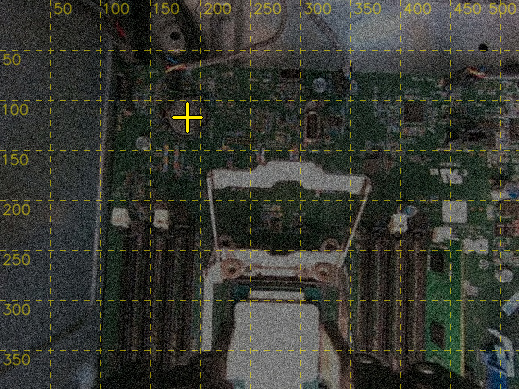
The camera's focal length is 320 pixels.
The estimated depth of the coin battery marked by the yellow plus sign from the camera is 16.8 centimetres.
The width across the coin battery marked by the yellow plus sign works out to 2.1 centimetres.
